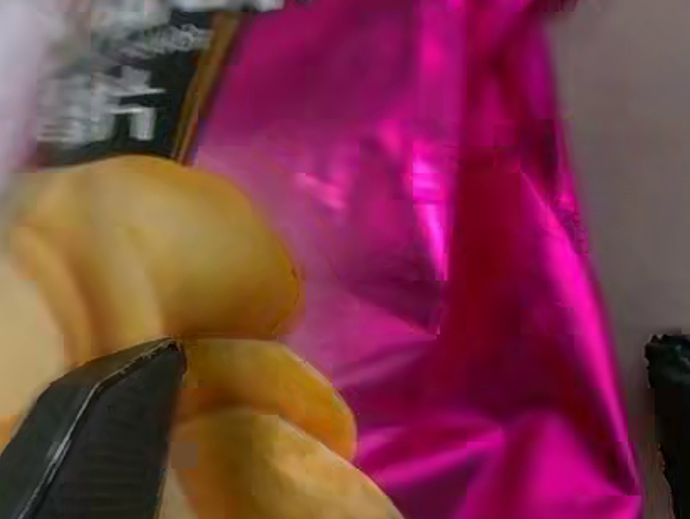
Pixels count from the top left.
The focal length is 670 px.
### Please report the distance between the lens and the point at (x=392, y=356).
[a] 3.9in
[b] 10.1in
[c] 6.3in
a

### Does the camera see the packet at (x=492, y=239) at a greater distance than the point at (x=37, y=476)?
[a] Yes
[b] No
a

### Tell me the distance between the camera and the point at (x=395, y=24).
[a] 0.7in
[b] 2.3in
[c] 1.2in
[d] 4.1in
d

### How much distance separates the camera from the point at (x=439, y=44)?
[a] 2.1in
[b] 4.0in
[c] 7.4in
b

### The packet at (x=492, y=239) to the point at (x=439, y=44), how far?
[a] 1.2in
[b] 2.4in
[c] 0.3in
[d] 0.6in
a

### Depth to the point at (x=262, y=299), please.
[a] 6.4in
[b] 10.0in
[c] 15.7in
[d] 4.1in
d

